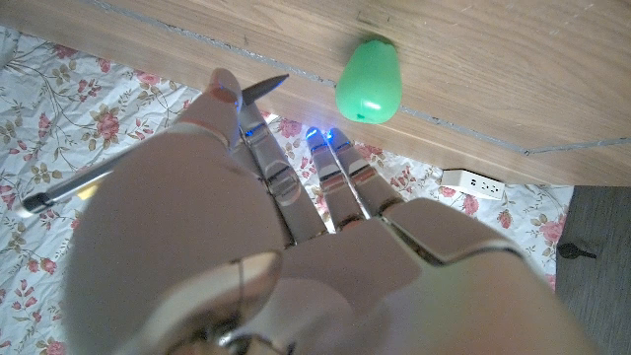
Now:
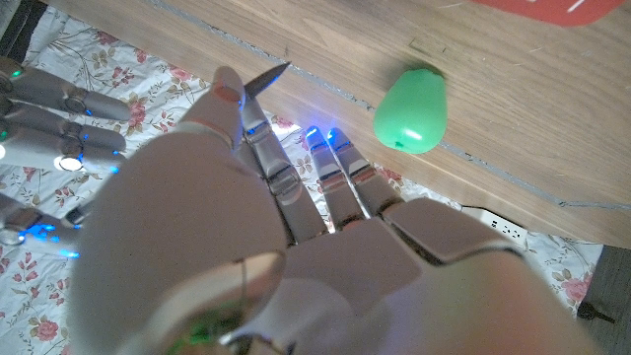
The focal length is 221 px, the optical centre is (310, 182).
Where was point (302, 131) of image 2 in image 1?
[280, 120]
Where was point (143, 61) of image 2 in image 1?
[108, 70]
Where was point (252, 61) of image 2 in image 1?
[215, 55]
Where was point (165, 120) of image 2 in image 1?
[140, 128]
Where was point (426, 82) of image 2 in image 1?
[379, 52]
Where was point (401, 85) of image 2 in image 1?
[355, 59]
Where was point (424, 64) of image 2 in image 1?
[374, 35]
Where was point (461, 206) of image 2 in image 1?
[442, 170]
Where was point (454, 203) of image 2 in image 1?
[435, 169]
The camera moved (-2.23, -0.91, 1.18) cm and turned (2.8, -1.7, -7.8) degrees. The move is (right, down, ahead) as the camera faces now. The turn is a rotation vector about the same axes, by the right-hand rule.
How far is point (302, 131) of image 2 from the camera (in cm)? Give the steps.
Same point in image 1: (280, 120)
Lens distortion: small
With the camera's turn undone = (280, 120) rotated by (-2.8, 1.7, 7.8) degrees = (295, 129)
Disparity in x = 295 - 302 = -7 px, too small to triangulate
Depth by eye ≈ 59.0 cm
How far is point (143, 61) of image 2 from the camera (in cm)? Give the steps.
Same point in image 1: (108, 70)
Lens distortion: small, but non-square pixels can throw off triangulation
Depth by eye ≈ 55.9 cm
